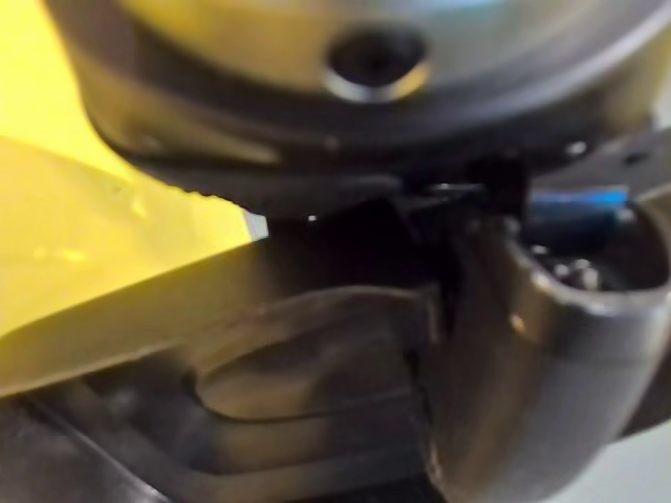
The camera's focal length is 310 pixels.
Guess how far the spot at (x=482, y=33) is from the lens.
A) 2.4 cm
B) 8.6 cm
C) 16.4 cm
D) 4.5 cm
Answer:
D)
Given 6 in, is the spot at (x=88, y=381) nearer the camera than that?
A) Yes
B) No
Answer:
A)
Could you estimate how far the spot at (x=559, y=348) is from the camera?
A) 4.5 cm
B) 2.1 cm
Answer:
A)
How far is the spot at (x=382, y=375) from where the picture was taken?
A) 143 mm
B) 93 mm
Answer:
B)
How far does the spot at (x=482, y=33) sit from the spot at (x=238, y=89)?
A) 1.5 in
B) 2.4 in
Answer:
A)
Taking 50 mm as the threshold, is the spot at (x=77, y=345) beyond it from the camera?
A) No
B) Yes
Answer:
B)
